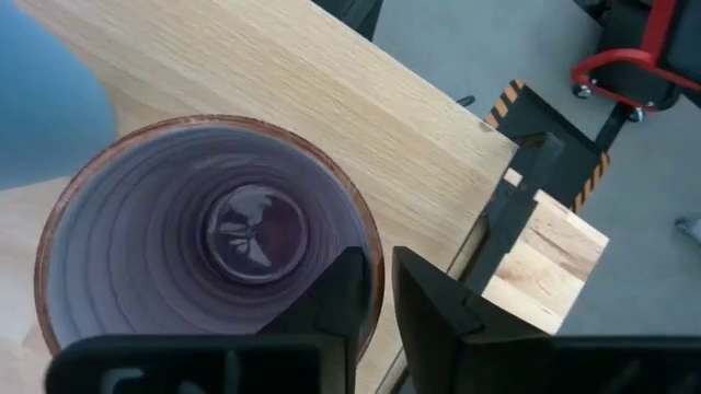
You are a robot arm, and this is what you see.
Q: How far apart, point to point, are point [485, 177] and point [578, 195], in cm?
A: 128.0 cm
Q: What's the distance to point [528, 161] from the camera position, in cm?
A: 19.0 cm
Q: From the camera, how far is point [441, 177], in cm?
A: 20.3 cm
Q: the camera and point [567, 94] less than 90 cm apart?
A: no
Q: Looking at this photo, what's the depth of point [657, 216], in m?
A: 1.306 m
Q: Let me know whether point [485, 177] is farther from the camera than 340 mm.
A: no
